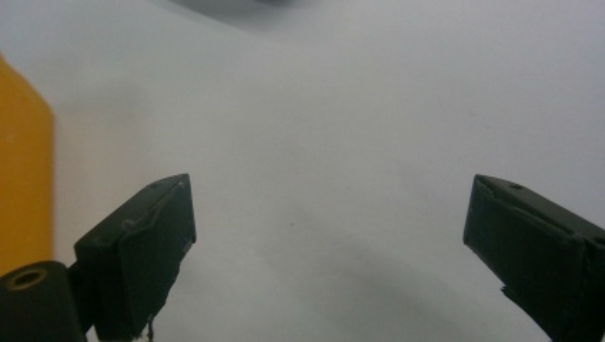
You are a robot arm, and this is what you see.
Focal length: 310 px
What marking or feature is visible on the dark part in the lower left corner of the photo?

A small, brownish ring with a dark centre is visible there.

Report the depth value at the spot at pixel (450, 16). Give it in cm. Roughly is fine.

About 22 cm from the camera.

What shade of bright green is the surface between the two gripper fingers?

The surface is not bright green; it is a pale greyish white.

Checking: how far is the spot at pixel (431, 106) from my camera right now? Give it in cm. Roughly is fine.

About 18 cm from the camera.

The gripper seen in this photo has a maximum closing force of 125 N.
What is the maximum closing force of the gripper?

125 N

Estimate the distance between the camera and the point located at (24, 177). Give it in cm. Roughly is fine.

13 cm from the camera.

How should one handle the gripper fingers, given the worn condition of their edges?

One should avoid pulling at the frayed edges of the fingers, as this could damage their covering further.

